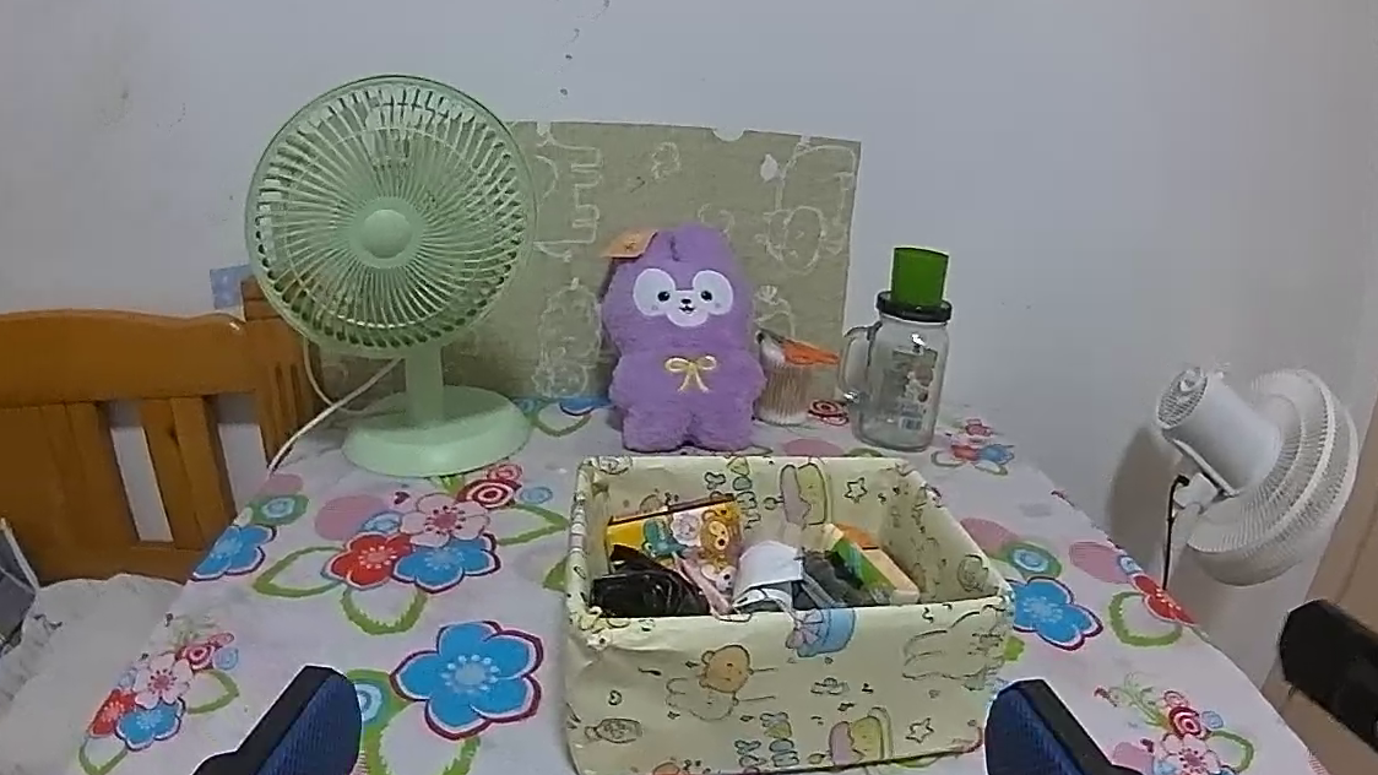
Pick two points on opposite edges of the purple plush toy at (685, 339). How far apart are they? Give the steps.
Physical size: about 12.5 cm
Opposite edges: (617, 346), (752, 333)
Size in the image = sqrt((752 - 617)^2 + (346 - 333)^2) = 136 px
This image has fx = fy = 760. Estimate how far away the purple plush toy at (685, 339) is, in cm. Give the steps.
Distance from the camera = focal length * physical size / size in the image = 760 * 12.5 / 136 = 69.9 cm
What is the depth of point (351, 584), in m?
0.465
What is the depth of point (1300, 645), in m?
0.113
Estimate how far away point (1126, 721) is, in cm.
35.8
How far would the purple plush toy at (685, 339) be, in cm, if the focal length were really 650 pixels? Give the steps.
Distance from the camera = focal length * physical size / size in the image = 650 * 12.5 / 136 = 59.7 cm
